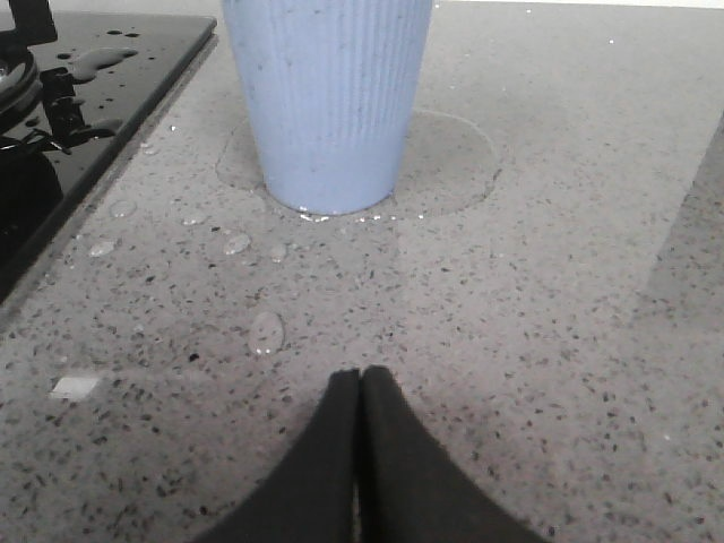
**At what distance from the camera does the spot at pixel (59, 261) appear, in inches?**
Roughly 7.5 in.

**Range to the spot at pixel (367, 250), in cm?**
Roughly 20.1 cm.

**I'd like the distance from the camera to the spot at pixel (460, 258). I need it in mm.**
Roughly 198 mm.

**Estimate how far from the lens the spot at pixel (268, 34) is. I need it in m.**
Roughly 0.165 m.

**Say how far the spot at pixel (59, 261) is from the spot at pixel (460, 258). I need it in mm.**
Roughly 139 mm.

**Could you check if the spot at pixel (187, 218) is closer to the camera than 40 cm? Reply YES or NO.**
YES.

